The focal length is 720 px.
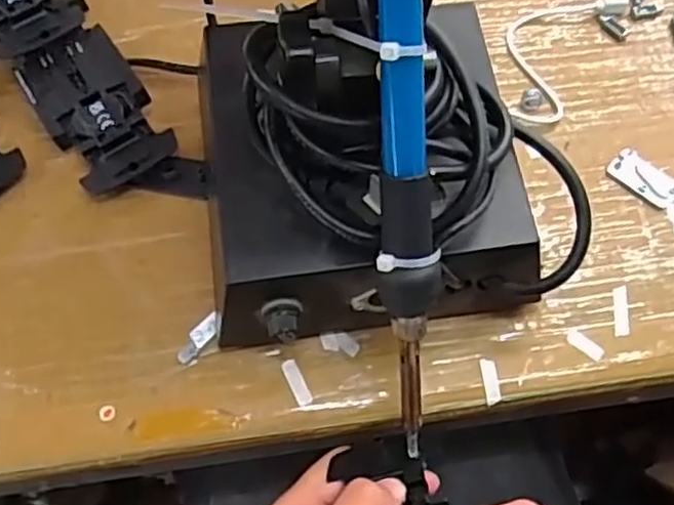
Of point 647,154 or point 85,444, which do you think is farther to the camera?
point 647,154

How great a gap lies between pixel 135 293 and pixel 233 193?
7.4 centimetres

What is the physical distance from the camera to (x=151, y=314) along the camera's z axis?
321 millimetres

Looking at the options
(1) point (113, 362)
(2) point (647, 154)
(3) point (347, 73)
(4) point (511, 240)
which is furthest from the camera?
(2) point (647, 154)

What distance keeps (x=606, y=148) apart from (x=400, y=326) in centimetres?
16.1

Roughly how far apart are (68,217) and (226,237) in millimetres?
99

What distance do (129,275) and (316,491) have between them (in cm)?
12.4

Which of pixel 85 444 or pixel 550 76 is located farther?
pixel 550 76

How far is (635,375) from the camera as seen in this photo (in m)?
0.308

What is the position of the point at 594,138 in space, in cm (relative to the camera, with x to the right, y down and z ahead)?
(13.0, -5.7, 35.2)

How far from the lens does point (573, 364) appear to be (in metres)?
0.308

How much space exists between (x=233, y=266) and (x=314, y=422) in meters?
0.077

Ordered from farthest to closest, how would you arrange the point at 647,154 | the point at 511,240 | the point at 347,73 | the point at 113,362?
the point at 647,154 > the point at 113,362 > the point at 511,240 > the point at 347,73

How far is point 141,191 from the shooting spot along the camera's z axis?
34.4 centimetres

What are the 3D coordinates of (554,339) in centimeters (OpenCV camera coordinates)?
(9.6, 3.8, 31.3)

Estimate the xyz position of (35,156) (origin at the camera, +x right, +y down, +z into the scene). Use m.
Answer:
(-0.140, -0.046, 0.351)

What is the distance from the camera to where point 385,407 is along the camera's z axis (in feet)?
0.995

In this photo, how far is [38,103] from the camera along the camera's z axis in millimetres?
353

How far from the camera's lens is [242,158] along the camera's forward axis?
0.291m

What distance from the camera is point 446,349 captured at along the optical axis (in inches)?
12.26

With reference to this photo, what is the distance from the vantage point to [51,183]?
34.6 centimetres

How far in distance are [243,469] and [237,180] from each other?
0.249 metres

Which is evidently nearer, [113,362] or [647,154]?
[113,362]
